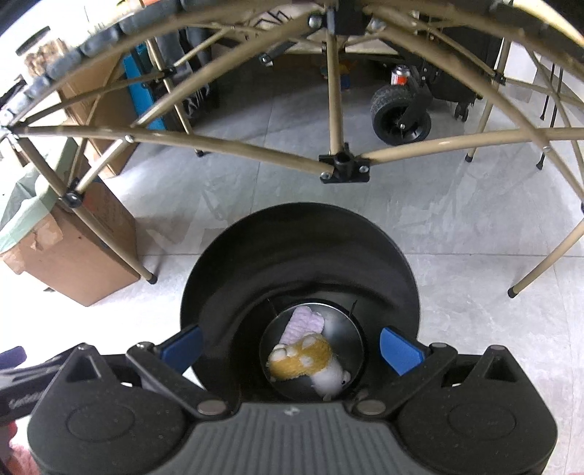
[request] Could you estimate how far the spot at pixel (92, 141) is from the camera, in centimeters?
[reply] About 63.7 centimeters
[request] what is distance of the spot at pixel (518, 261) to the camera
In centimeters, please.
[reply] About 49.3 centimeters
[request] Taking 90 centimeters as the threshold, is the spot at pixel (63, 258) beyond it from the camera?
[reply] No
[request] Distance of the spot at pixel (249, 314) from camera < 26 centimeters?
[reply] No
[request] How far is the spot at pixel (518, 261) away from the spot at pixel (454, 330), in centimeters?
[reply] About 27.3 centimeters
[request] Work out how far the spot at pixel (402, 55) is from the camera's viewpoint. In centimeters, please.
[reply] About 48.3 centimeters
